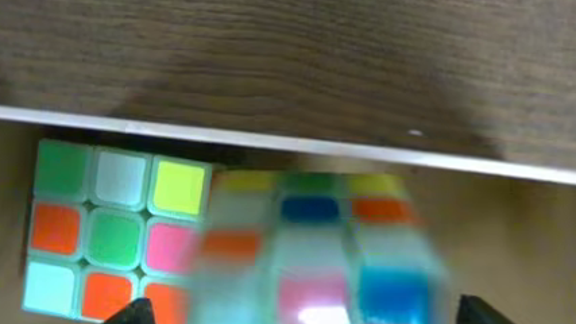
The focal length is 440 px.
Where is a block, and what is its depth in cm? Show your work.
Location: (62, 157)
Opposite edges: (59, 198), (66, 144)
Apparent size = sqrt((66 - 59)^2 + (198 - 144)^2) = 54 px
Physical size ≈ 1.8 cm
Depth = focal length * physical size / apparent size = 440 * 1.8 / 54 = 14.7 cm
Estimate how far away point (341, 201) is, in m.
0.14
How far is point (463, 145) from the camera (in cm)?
19.1
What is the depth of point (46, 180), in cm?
13.9
